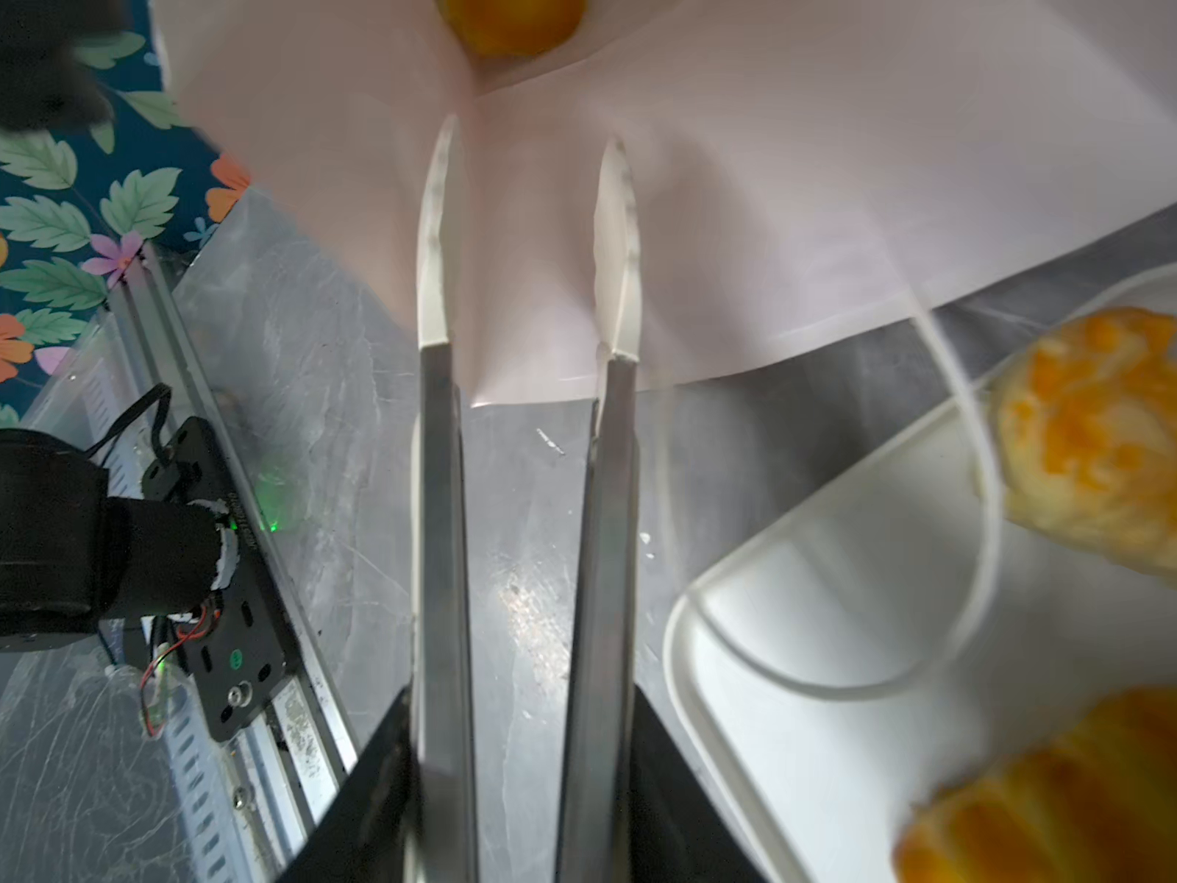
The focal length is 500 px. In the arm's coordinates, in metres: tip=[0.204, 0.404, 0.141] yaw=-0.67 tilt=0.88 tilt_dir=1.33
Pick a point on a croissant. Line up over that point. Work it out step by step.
Croissant: pixel (1081, 814)
Where the gripper would land: (511, 710)
Gap right in the picture ≈ 0.107 m
Gap up in the picture ≈ -0.029 m
Picture right, in the arm's axes = (cos(yaw), sin(yaw)) = (cos(-0.67), sin(-0.67)) = (0.784, -0.621)
Picture up, in the arm's axes = (-sin(yaw), cos(yaw)) = (0.621, 0.784)
Move = gap right × picture right + gap up × picture up = 0.107 × (0.784, -0.621) + (-0.029) × (0.621, 0.784) = (0.066, -0.089) m
Goal = tip + move = (0.204, 0.404) + (0.066, -0.089) = (0.270, 0.315) m
Distance to move = √(0.066² + (-0.089)²) = 0.111 m
Already lined up (within 0.02 m)? 0.111 ≥ 0.02, so no
